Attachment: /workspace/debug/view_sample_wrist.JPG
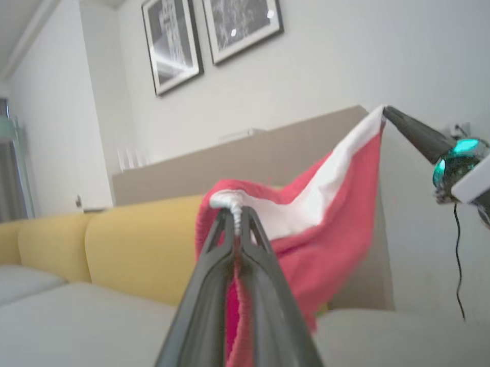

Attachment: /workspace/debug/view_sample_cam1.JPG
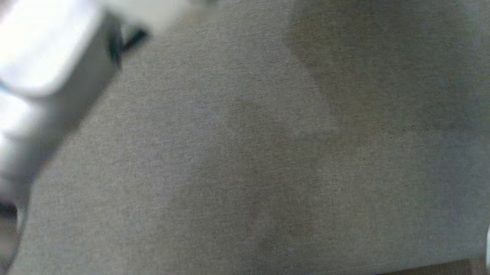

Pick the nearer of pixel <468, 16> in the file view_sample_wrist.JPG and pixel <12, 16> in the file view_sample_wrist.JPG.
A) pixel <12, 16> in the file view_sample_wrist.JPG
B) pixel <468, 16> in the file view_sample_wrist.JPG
B
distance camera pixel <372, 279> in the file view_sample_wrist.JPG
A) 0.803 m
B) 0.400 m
A
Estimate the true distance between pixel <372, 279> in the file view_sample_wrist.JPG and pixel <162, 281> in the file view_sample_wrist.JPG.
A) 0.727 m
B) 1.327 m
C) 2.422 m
A
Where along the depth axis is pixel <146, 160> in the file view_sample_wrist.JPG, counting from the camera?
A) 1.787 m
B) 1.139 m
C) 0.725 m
A
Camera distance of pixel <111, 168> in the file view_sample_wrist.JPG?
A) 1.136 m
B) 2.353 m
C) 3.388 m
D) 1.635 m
D
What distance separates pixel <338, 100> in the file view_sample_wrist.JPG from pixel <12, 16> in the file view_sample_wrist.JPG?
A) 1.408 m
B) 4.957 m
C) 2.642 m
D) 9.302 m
C
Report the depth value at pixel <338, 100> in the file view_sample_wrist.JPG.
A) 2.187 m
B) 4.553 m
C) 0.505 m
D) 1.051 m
D
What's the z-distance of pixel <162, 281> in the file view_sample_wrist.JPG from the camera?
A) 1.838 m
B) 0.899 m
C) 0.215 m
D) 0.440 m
B
